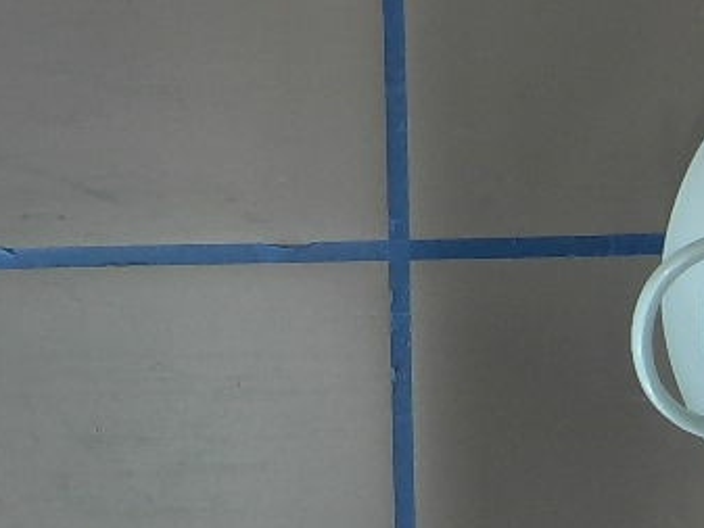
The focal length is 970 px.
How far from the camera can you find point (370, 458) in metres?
0.474

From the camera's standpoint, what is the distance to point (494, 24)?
0.437 metres

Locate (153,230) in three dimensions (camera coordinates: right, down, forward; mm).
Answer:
(-95, -16, 462)

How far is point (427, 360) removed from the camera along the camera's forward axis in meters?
0.464

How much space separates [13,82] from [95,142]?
0.159ft

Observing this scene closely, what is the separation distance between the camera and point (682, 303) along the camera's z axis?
0.372 m

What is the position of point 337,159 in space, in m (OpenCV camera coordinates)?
(-0.007, -0.049, 0.451)

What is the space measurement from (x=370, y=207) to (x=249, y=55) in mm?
91

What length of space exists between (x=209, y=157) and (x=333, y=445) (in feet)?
0.497

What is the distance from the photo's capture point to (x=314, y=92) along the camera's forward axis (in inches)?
17.59

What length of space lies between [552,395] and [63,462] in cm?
24.2

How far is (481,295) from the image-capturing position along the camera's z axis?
0.458 meters

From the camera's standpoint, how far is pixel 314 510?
480 millimetres

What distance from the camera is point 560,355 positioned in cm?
46.0

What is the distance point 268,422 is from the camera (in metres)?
0.474

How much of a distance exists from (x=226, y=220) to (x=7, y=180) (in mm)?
109

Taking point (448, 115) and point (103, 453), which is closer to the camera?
point (448, 115)

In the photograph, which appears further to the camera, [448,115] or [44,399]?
[44,399]

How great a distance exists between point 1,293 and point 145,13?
0.505ft

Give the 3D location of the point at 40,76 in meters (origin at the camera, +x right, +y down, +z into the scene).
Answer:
(-0.148, -0.089, 0.453)
